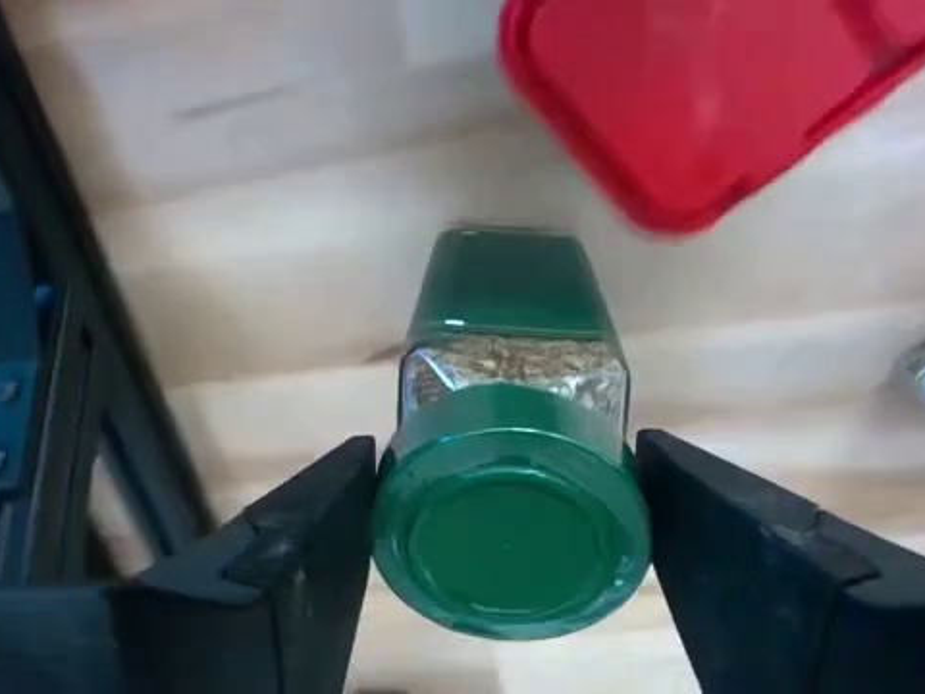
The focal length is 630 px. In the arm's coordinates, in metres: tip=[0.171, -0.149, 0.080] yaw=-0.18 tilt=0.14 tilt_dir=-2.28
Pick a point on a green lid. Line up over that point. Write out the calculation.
Green lid: at (509, 560)
Spot straight below the gripper: (499, 460)
Gap right in the picture: about 0.001 m
Gap up in the picture: about -0.001 m
Picture right, in the arm's axes = (cos(yaw), sin(yaw)) = (cos(-0.18), sin(-0.18)) = (0.984, -0.179)
Picture up, in the arm's axes = (-sin(yaw), cos(yaw)) = (0.179, 0.984)
Move = gap right * picture right + gap up * picture up = 0.001 * (0.984, -0.179) + (-0.001) * (0.179, 0.984) = (0.001, -0.001) m
Target = tip + move = (0.171, -0.149) + (0.001, -0.001) = (0.172, -0.150) m
Length of the move = sqrt(0.001^2 + (-0.001)^2) = 0.001 m
Lined up before moving (within 0.02 m)? 0.001 < 0.02, so yes
